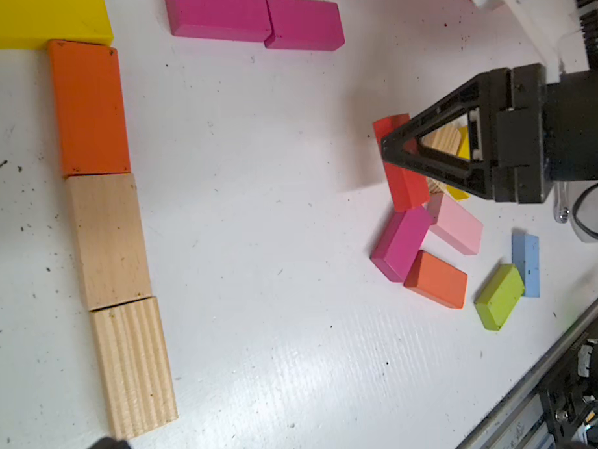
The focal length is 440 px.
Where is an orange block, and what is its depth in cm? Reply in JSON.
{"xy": [93, 139], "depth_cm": 20.9}
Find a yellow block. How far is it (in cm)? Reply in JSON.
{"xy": [23, 12], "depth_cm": 19.8}
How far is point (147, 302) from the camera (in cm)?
21.6
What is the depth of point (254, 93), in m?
0.283
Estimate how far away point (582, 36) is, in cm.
24.7
